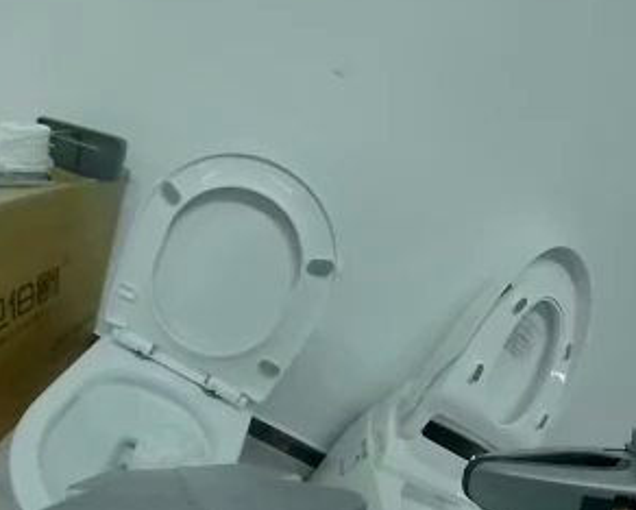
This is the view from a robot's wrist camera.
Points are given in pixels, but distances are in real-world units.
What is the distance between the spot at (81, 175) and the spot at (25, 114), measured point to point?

350 mm.

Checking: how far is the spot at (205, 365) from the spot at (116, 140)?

532 mm.

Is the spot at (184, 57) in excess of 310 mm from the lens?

Yes.

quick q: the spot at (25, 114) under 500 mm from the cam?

No.

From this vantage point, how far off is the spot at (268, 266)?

559 mm.

